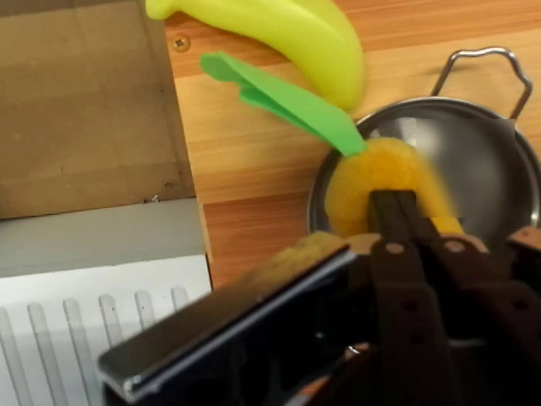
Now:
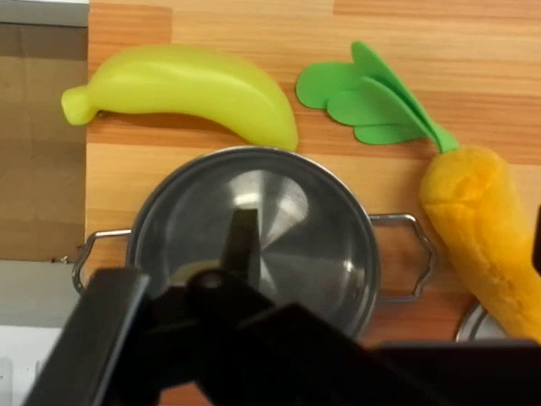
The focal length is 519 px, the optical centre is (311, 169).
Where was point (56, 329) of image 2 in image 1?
[185, 257]
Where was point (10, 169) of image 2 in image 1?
[87, 122]
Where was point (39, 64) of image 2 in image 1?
[91, 12]
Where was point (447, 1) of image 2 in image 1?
out of view
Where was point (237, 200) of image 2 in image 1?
hidden
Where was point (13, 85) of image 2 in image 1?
[71, 38]
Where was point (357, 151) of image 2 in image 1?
[443, 37]
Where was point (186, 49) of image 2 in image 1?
out of view
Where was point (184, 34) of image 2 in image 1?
out of view
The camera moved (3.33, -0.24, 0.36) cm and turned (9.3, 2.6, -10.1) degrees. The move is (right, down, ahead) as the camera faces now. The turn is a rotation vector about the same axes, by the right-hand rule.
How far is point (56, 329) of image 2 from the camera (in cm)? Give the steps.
Match in image 1: (185, 257)
Lens distortion: small
Corrected for the turn = (185, 257) rotated by (-9.3, -2.6, 10.1) degrees = (132, 321)
Disparity in x = 132 - 56 = 76 px
Pixels from centre = 132 - 311 = -179 px
Depth = (focal length · move right - pixels from centre · move ahead) / disparity = (519 · 3.33 - (-179) · 0.36) / 76 = (1728.27 - (-64.44)) / 76 = 1792.71 / 76 = 23.6 cm
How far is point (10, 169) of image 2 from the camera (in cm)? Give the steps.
Match in image 1: (87, 122)
Lens distortion: small
Corrected for the turn = (87, 122) rotated by (-9.3, -2.6, 10.1) degrees = (65, 165)
Disparity in x = 65 - 10 = 55 px
Pixels from centre = 65 - 311 = -246 px
Depth = (focal length · move right - pixels from centre · move ahead) / disparity = (519 · 3.33 - (-246) · 0.36) / 55 = (1728.27 - (-88.56)) / 55 = 1816.83 / 55 = 33.0 cm
